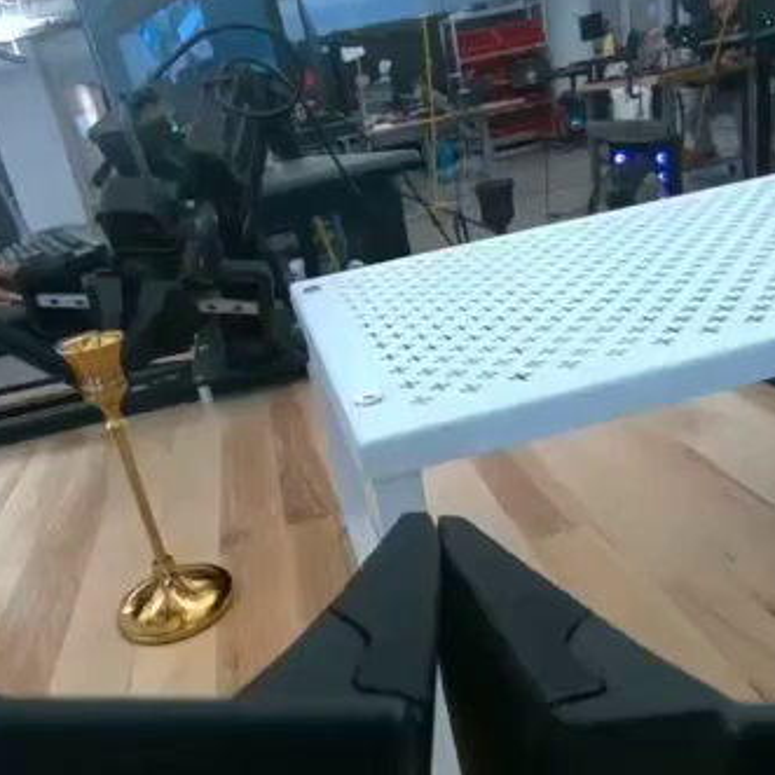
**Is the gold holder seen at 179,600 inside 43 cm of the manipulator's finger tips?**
yes

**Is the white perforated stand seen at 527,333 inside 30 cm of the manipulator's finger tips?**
yes

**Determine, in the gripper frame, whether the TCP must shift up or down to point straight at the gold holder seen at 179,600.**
down

